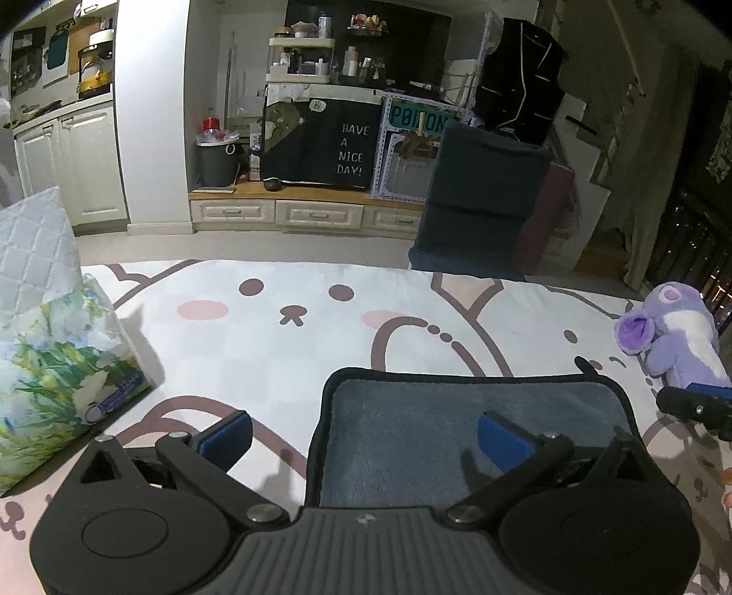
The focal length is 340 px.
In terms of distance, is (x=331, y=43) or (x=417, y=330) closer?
(x=417, y=330)

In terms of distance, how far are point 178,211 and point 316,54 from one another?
3.730 feet

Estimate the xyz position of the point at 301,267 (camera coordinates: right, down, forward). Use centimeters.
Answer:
(-6.5, -6.8, 34.5)

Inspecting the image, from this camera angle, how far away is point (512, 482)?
0.231ft

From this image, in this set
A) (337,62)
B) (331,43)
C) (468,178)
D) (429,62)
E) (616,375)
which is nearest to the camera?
(616,375)

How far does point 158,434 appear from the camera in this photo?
19.3 centimetres

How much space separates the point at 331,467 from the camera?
0.190 m

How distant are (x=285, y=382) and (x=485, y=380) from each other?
0.157 metres

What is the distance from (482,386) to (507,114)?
1.723 metres

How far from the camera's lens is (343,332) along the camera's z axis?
28.9 cm

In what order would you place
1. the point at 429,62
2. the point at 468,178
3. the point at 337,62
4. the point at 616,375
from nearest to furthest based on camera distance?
1. the point at 616,375
2. the point at 468,178
3. the point at 337,62
4. the point at 429,62

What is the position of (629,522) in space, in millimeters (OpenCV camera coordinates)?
(52, 37, 44)

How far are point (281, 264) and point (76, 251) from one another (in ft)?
0.695

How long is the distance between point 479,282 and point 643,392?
0.790 feet

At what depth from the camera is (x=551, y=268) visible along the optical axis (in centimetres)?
210.5

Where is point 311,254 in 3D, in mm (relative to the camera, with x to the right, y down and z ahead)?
(-271, -408, 1715)

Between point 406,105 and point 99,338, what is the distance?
1.727 m

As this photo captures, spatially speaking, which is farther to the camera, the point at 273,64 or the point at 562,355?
the point at 273,64

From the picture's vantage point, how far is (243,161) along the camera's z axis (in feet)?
5.598

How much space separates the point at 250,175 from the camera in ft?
5.675

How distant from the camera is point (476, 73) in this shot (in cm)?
125.9

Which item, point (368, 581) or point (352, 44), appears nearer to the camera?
point (368, 581)

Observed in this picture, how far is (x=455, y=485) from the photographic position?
192mm
